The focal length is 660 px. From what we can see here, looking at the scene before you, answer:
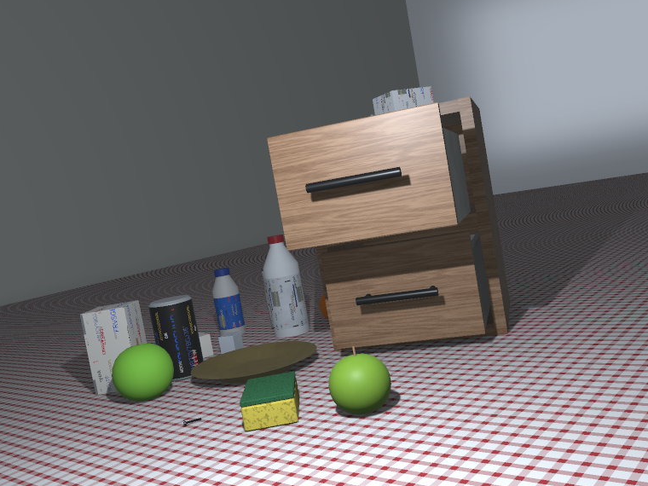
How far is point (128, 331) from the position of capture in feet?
3.229

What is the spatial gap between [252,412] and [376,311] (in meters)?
0.270

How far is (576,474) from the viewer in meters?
0.491

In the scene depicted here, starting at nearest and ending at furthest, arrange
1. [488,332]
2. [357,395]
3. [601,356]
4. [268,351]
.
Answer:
[357,395] < [601,356] < [488,332] < [268,351]

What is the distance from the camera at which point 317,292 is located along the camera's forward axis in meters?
1.662

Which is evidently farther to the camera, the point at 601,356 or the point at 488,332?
the point at 488,332

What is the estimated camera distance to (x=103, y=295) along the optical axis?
2636 mm

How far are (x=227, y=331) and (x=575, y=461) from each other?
2.807 feet

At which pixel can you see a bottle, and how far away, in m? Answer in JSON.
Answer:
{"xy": [285, 290], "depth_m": 1.172}

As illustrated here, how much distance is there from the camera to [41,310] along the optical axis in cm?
245.6

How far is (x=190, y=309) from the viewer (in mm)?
1005

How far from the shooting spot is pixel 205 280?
2.524 m

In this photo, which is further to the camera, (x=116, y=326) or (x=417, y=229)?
(x=116, y=326)

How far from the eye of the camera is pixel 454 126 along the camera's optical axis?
113.7 cm

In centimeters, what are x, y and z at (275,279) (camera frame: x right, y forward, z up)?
(-8.6, 117.2, -6.5)

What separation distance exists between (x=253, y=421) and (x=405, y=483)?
23.3 centimetres

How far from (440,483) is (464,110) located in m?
0.555

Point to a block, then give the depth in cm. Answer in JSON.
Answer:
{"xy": [230, 342], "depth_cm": 112.4}

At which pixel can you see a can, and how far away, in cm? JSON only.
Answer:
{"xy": [177, 333], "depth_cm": 98.6}

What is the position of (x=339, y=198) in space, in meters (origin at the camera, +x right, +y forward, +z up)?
(0.019, 0.780, 0.053)
